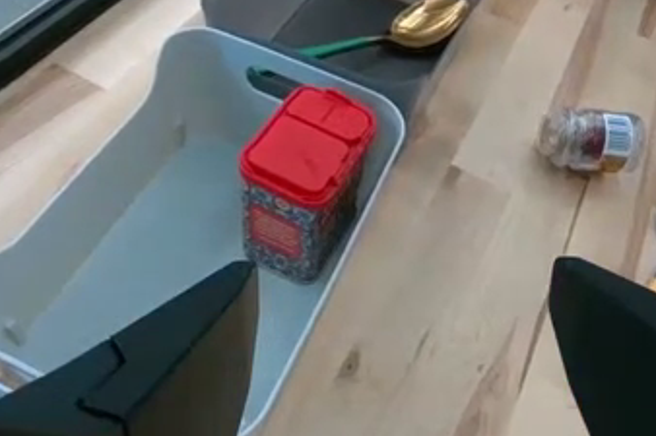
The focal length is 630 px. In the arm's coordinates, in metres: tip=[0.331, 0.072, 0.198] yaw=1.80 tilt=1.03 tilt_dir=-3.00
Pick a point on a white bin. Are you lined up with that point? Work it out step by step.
White bin: at (136, 233)
Spot straight below the gripper: below the picture
Gap right in the picture ≈ -0.101 m
Gap up in the picture ≈ 0.139 m
Picture right, in the arm's axes = (cos(yaw), sin(yaw)) = (cos(1.80), sin(1.80)) = (-0.227, 0.974)
Picture up, in the arm's axes = (-sin(yaw), cos(yaw)) = (-0.974, -0.227)
Move = gap right · picture right + gap up · picture up = -0.101 · (-0.227, 0.974) + 0.139 · (-0.974, -0.227) = (-0.112, -0.130) m
Target = tip + move = (0.331, 0.072) + (-0.112, -0.130) = (0.219, -0.058) m
Distance to move = √((-0.112)² + (-0.130)²) = 0.172 m
Lined up (within 0.02 m)? 0.172 ≥ 0.02, so no
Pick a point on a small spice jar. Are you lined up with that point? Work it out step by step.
Small spice jar: at (303, 155)
Spot straight below the gripper: below the picture
Gap right in the picture ≈ -0.015 m
Gap up in the picture ≈ 0.136 m
Picture right, in the arm's axes = (cos(yaw), sin(yaw)) = (cos(1.80), sin(1.80)) = (-0.227, 0.974)
Picture up, in the arm's axes = (-sin(yaw), cos(yaw)) = (-0.974, -0.227)
Move = gap right · picture right + gap up · picture up = -0.015 · (-0.227, 0.974) + 0.136 · (-0.974, -0.227) = (-0.129, -0.045) m
Target = tip + move = (0.331, 0.072) + (-0.129, -0.045) = (0.202, 0.027) m
Distance to move = √((-0.129)² + (-0.045)²) = 0.137 m
Lined up (within 0.02 m)? 0.137 ≥ 0.02, so no
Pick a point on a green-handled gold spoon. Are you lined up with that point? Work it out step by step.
Green-handled gold spoon: at (429, 20)
Spot straight below the gripper: below the picture
Gap right in the picture ≈ 0.074 m
Gap up in the picture ≈ 0.328 m
Picture right, in the arm's axes = (cos(yaw), sin(yaw)) = (cos(1.80), sin(1.80)) = (-0.227, 0.974)
Picture up, in the arm's axes = (-sin(yaw), cos(yaw)) = (-0.974, -0.227)
Move = gap right · picture right + gap up · picture up = 0.074 · (-0.227, 0.974) + 0.328 · (-0.974, -0.227) = (-0.336, -0.002) m
Target = tip + move = (0.331, 0.072) + (-0.336, -0.002) = (-0.005, 0.070) m
Distance to move = √((-0.336)² + (-0.002)²) = 0.336 m
Lined up (within 0.02 m)? 0.336 ≥ 0.02, so no
